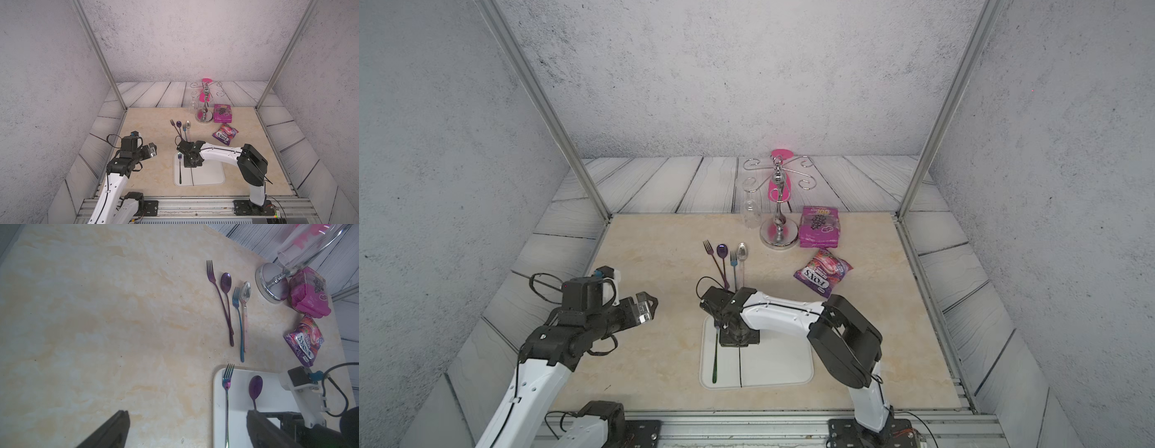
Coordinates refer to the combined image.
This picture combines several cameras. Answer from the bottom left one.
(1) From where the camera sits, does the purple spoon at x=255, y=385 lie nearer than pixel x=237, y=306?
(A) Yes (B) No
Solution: A
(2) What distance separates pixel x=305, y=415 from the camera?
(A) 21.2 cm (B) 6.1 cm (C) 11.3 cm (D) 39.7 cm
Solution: A
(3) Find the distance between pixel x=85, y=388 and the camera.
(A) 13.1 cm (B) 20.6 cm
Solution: B
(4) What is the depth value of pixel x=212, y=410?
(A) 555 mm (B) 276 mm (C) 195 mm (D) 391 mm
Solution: B
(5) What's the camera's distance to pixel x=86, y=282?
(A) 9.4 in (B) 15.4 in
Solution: A
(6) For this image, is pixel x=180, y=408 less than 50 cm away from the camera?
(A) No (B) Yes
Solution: B
